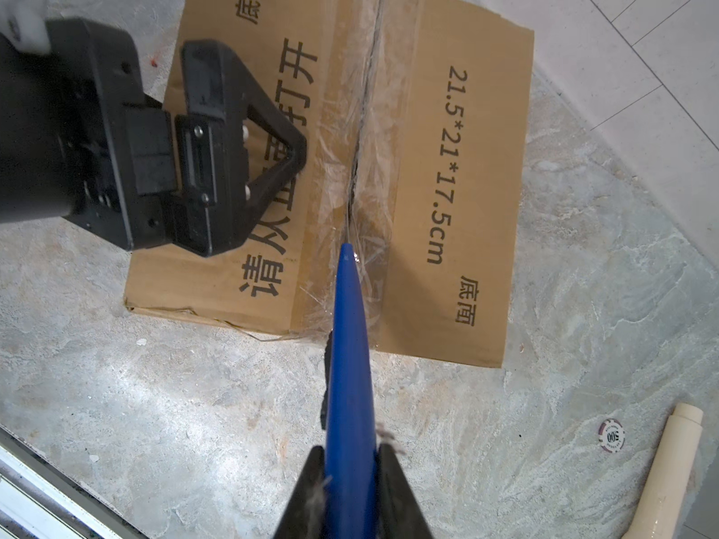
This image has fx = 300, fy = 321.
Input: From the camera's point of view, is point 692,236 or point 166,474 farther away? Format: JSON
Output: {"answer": "point 692,236"}
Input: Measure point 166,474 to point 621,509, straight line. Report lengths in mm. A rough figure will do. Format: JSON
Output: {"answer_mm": 568}
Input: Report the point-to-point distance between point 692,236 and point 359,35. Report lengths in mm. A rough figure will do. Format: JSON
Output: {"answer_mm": 616}
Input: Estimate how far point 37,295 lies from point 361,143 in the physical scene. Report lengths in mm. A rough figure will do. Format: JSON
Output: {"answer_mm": 342}
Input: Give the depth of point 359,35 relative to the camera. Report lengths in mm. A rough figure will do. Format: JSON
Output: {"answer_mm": 187}
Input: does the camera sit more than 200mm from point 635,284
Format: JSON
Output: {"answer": true}
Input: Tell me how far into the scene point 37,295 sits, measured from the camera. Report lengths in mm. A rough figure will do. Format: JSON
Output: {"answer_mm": 279}
